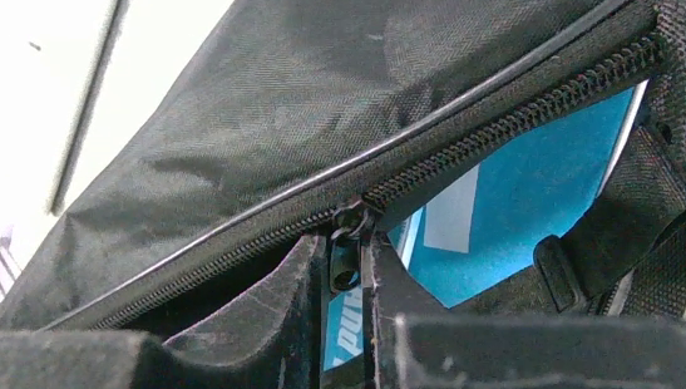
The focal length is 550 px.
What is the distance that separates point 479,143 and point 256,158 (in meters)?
0.06

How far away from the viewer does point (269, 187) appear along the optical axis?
0.14m

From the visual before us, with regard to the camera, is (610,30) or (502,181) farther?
(502,181)

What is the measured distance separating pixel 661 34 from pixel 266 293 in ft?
0.31

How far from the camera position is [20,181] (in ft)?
1.98

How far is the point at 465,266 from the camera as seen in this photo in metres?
0.23

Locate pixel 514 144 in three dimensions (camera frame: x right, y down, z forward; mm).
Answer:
(70, -20, 218)

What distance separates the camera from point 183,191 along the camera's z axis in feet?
0.50

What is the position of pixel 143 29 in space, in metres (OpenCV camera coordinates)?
(-0.186, -0.155, 0.512)

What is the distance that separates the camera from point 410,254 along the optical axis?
0.799ft

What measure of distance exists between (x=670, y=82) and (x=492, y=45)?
0.04m

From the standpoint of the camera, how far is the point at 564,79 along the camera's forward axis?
11.6 cm

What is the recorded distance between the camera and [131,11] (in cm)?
53.5

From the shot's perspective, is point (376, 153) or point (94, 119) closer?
point (376, 153)

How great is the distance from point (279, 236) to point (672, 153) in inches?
3.75

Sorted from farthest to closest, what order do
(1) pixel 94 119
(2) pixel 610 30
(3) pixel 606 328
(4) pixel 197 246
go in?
(1) pixel 94 119
(4) pixel 197 246
(2) pixel 610 30
(3) pixel 606 328

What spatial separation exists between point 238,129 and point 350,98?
3.3 centimetres

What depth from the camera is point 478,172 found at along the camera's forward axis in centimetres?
22.6

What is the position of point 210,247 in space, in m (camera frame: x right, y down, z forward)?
(-0.034, 0.014, 0.143)

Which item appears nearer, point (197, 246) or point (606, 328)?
point (606, 328)

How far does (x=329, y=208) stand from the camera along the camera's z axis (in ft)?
0.45

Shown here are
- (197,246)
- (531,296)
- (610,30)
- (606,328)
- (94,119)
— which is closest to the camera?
(606,328)

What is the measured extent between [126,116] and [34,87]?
0.352ft
